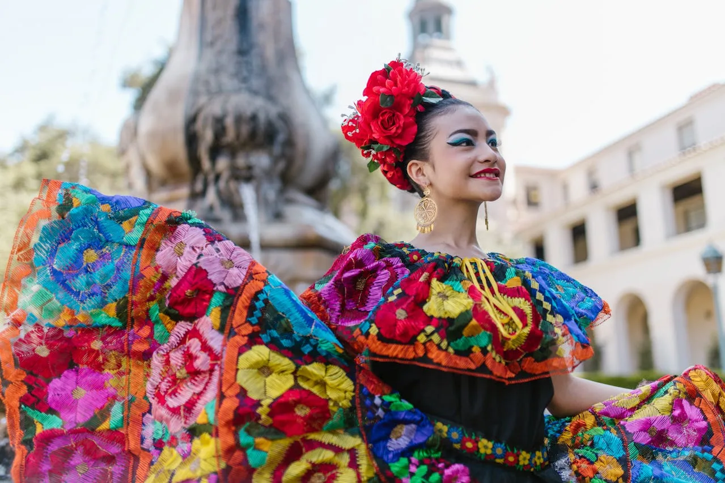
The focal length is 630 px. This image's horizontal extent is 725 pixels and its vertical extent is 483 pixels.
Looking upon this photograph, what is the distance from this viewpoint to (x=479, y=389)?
1701 mm

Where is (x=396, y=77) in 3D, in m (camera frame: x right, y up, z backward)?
(0.12, 0.57, -2.19)

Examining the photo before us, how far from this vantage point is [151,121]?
5492 mm

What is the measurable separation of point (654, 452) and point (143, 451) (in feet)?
4.95

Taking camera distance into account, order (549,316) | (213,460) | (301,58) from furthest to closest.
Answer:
(301,58) > (549,316) > (213,460)

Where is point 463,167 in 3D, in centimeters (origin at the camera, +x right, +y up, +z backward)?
(32, 24, -202)

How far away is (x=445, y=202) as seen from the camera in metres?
2.08

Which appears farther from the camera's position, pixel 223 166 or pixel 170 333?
pixel 223 166

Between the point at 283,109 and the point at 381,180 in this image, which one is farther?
the point at 381,180

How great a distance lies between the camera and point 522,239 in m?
28.3

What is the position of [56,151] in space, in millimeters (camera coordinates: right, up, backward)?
(-8915, 2625, -18328)

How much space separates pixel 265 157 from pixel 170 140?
82 cm

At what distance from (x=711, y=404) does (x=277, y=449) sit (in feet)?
4.58

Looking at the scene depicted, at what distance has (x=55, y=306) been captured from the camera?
1799 mm

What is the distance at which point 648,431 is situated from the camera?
195 cm

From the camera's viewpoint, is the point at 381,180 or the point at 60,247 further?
the point at 381,180

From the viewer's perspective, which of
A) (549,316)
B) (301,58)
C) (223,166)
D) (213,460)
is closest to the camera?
(213,460)

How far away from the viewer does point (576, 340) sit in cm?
177

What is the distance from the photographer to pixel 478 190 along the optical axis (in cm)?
202

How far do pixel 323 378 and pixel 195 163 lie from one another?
14.0 ft

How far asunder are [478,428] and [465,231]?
651 mm

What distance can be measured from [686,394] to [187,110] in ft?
15.0

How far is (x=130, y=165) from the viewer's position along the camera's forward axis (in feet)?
20.9
